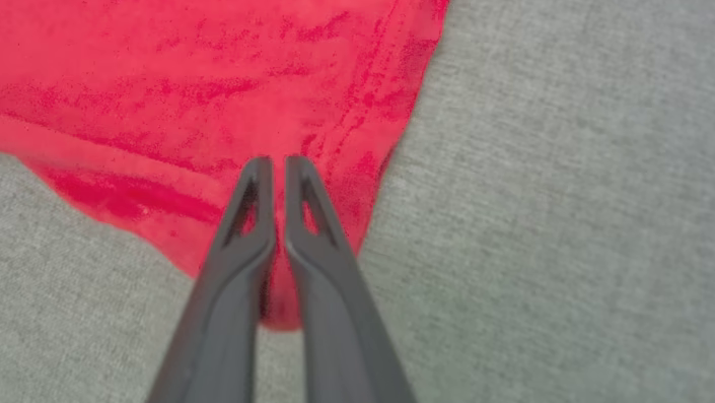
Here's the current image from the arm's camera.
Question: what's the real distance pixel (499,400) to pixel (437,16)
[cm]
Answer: 11.1

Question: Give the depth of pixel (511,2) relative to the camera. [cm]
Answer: 15.9

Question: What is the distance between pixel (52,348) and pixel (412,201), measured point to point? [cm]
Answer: 11.8

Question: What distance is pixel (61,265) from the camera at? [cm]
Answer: 14.4

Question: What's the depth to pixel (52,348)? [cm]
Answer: 14.4

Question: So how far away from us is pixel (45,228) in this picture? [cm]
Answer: 14.4

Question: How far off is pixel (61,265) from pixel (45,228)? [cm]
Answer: 1.3

